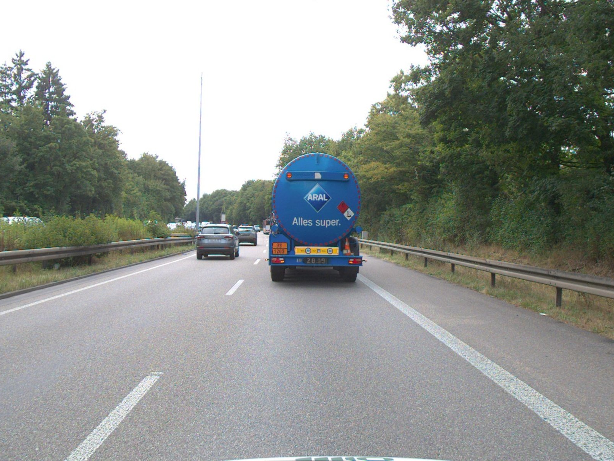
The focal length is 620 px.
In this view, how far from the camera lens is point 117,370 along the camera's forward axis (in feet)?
21.6

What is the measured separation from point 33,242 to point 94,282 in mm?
1936

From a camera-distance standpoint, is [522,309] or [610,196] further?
[610,196]

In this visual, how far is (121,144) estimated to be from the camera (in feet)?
260

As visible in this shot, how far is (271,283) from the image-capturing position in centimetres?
1703

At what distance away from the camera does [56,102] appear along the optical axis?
255ft

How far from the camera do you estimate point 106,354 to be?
293 inches

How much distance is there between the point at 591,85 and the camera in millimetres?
13258

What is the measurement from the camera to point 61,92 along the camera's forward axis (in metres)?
78.0

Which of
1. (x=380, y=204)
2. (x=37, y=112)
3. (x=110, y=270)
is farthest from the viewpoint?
(x=37, y=112)

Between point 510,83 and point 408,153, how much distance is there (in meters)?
19.5

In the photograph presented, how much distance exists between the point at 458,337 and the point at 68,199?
6698 centimetres

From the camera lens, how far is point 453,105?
22.2m

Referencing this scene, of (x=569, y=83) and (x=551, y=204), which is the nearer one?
(x=569, y=83)

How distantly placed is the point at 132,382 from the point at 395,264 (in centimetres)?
2043

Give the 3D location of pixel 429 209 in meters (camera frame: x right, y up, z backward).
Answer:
(7.83, 1.27, -39.60)

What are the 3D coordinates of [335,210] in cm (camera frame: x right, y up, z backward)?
(71, 47, -1560)

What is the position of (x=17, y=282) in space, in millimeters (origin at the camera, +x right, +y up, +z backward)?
(-6766, -1164, -14528)

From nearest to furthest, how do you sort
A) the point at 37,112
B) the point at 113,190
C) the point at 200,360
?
the point at 200,360 → the point at 37,112 → the point at 113,190

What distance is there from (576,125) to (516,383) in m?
13.6

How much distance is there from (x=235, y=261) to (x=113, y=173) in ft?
174

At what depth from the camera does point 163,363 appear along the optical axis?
6903mm

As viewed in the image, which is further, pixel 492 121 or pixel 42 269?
pixel 492 121
